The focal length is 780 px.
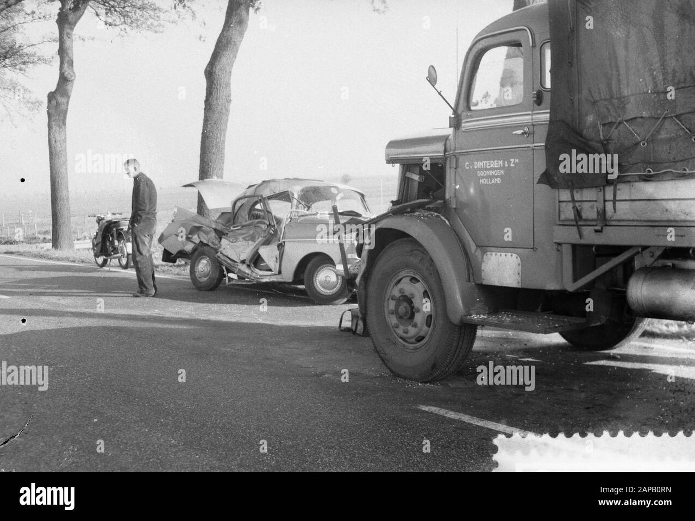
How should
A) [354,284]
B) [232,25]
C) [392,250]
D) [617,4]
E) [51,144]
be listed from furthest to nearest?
[51,144] > [232,25] > [354,284] > [392,250] > [617,4]

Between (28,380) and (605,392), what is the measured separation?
15.4ft

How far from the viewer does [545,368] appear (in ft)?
21.9

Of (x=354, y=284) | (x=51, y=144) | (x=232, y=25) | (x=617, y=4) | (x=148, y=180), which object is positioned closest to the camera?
(x=617, y=4)

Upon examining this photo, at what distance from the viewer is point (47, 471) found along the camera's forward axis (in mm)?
4406

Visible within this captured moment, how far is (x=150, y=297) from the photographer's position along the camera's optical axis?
11.6 meters

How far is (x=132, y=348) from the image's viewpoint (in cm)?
783

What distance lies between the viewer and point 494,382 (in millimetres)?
6206

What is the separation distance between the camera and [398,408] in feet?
18.0

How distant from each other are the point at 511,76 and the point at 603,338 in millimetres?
2670

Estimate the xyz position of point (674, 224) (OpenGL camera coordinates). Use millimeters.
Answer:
(1932, 212, -4614)

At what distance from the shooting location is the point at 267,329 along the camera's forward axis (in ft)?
29.0

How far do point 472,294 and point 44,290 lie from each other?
29.9 feet

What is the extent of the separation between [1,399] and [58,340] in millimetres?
2261

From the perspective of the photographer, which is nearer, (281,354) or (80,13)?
(281,354)

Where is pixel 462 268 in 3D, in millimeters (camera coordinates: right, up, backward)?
(872, -62, -5912)

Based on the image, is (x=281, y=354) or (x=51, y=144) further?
(x=51, y=144)

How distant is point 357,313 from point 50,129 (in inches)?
768

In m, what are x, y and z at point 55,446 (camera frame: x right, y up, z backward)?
(-1.81, -1.15, -4.83)

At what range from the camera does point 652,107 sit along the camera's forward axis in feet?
16.2

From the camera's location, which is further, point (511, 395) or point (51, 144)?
point (51, 144)

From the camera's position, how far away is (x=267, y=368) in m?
6.91

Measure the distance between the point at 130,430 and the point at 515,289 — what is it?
10.0 ft
